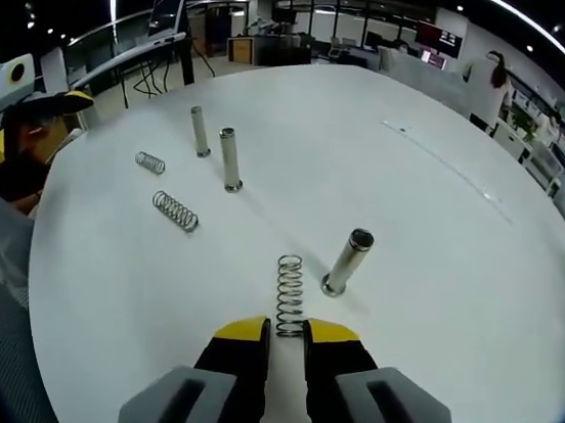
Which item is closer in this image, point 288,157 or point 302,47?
point 288,157

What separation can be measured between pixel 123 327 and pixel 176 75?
5077 millimetres

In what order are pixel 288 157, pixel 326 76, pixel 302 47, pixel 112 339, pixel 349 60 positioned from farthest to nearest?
1. pixel 302 47
2. pixel 349 60
3. pixel 326 76
4. pixel 288 157
5. pixel 112 339

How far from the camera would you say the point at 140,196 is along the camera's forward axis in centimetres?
18.6

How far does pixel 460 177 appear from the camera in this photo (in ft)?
0.82

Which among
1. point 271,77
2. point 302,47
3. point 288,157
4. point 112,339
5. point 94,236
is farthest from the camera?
point 302,47

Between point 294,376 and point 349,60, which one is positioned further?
point 349,60

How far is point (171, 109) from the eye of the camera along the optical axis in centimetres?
34.3

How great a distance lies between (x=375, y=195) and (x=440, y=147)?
0.25 meters

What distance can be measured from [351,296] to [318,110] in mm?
307

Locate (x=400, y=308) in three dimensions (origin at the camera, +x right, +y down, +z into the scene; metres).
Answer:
(0.084, 0.067, 0.126)

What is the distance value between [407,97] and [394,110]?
242 millimetres

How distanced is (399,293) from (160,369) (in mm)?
171

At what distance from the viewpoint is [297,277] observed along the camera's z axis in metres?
0.14

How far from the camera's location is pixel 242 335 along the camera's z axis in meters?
0.08

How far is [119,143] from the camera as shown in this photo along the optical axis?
26.6 centimetres

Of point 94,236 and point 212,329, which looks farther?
point 94,236

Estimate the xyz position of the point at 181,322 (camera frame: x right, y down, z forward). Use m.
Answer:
(-0.064, 0.069, 0.114)

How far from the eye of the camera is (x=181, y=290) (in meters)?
0.13

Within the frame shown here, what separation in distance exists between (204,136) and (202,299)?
168 mm

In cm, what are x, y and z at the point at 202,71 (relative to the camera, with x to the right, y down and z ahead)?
(-175.1, -314.8, 382.6)

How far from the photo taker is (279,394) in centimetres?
8.9

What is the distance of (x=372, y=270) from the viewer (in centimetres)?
14.6
